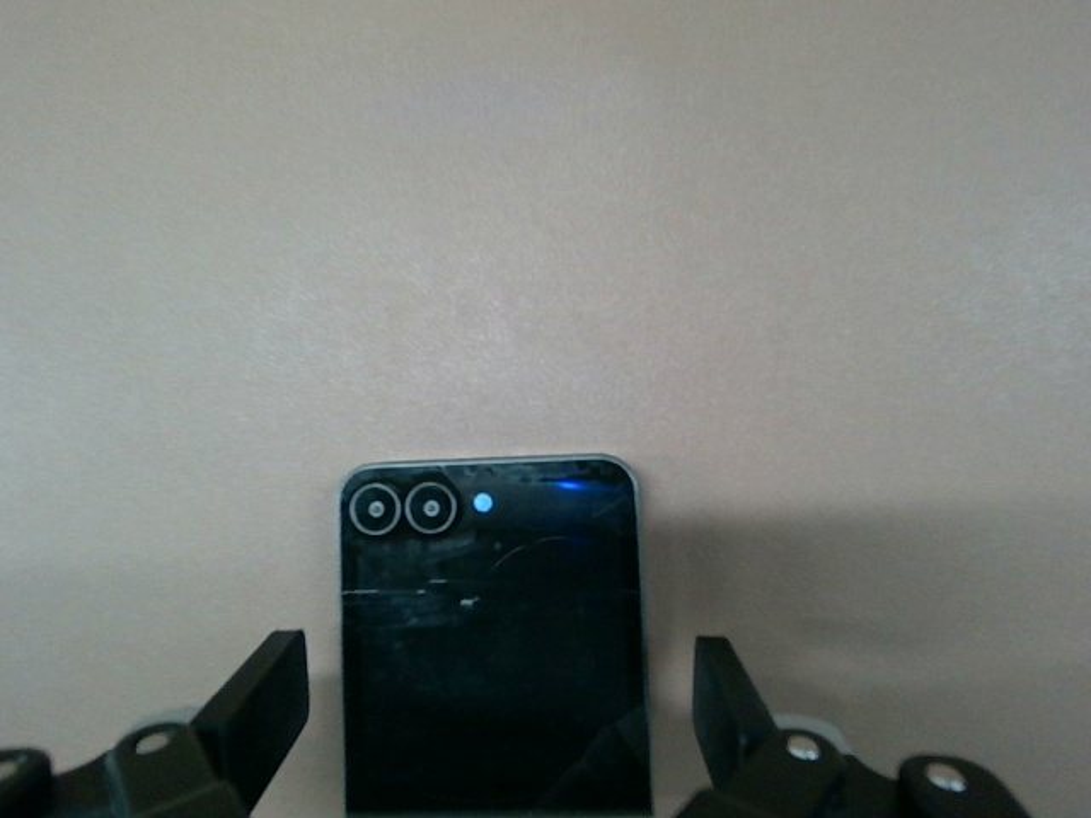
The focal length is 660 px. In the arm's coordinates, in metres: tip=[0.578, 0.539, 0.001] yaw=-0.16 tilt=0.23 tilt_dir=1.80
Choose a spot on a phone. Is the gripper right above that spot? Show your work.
Phone: at (495, 641)
Where the gripper would land: (506, 651)
Error right in the image ≈ -0.001 m
Error up in the image ≈ 0.006 m
Image right, in the arm's axes = (cos(yaw), sin(yaw)) = (cos(-0.16), sin(-0.16)) = (0.987, -0.159)
Image up, in the arm's axes = (-sin(yaw), cos(yaw)) = (0.159, 0.987)
Move = error right * image right + error up * image up = -0.001 * (0.987, -0.159) + 0.006 * (0.159, 0.987) = (0.000, 0.006) m
New position = tip + move = (0.578, 0.539) + (0.000, 0.006) = (0.578, 0.545) m
Length of the move = sqrt(0.000^2 + 0.006^2) = 0.006 m
Lined up (within 0.02 m)? 0.006 < 0.02, so yes
